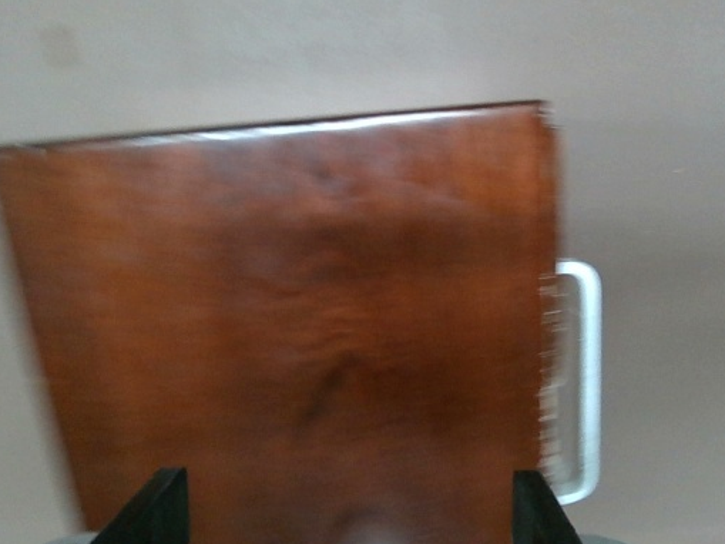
Q1. what is distance of pixel (306, 336) to the camera
A1. about 0.271 metres

Q2. Work out how far pixel (584, 96) is from the camera's viewpoint.
A2. about 0.443 metres

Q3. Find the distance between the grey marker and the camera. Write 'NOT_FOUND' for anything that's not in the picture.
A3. NOT_FOUND

